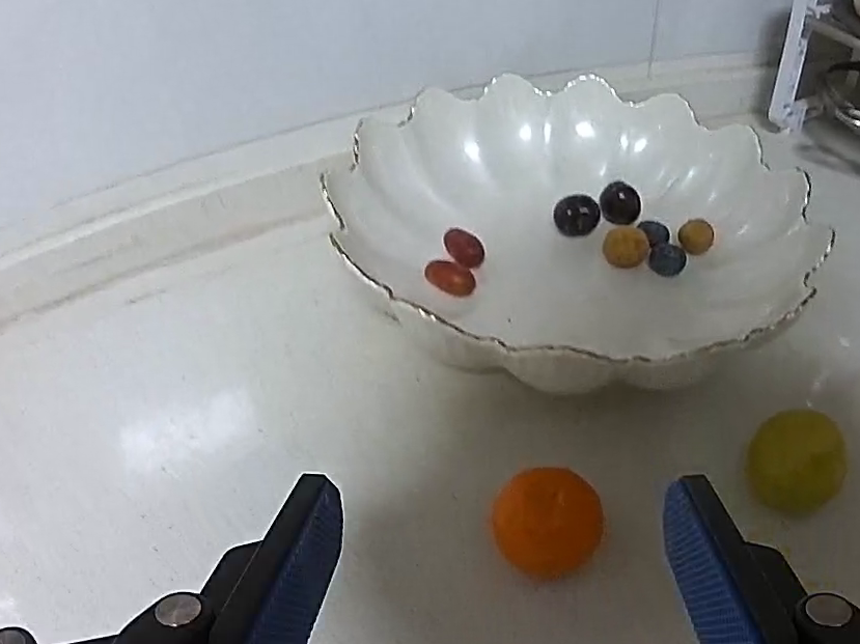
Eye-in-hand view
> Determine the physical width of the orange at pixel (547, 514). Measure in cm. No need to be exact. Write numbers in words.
four centimetres
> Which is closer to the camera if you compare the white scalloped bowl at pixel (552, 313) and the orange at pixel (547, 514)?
the orange
